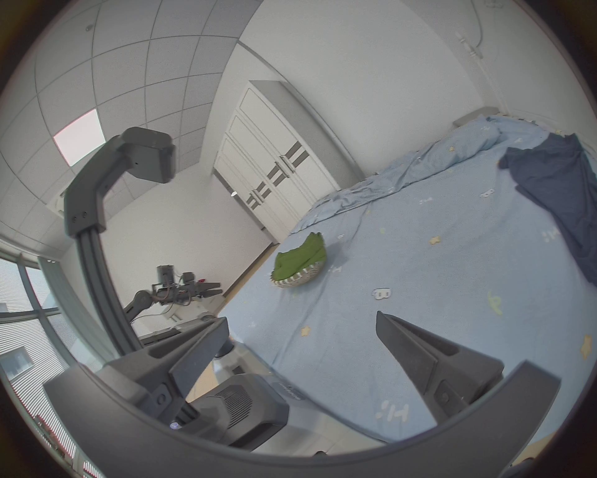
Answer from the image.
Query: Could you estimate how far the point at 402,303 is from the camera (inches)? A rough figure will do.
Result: 11
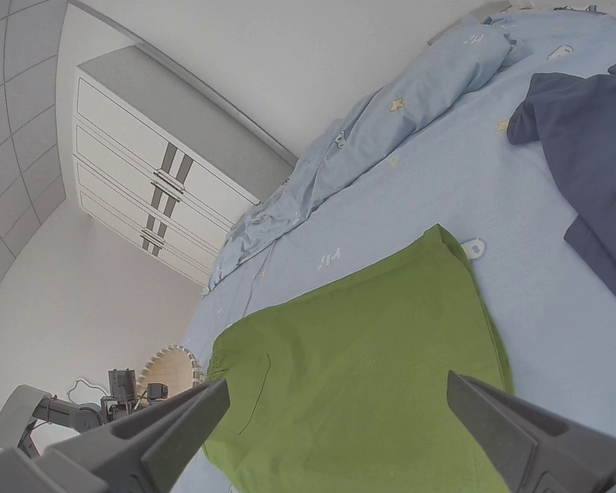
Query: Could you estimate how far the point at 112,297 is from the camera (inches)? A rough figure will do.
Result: 90
